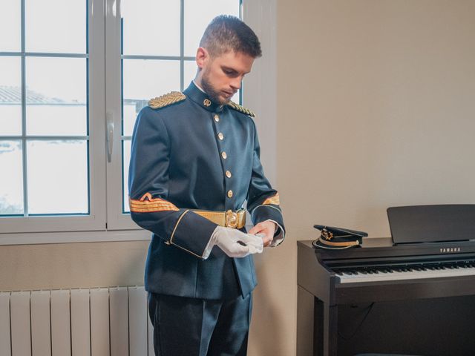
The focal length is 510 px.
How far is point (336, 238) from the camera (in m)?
2.158
